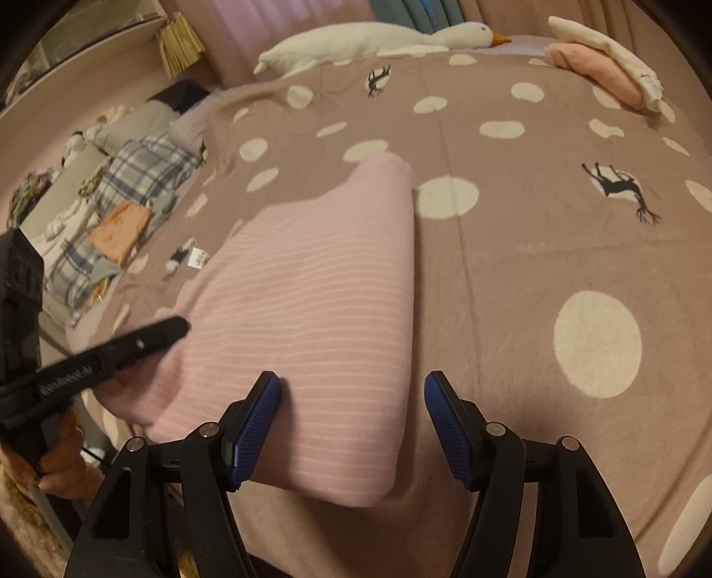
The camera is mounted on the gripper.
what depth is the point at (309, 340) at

12.6 cm.

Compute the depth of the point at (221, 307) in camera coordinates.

It's about 15.9 cm away.

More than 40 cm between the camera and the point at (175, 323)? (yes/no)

No.

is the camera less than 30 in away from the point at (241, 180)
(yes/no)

Yes.

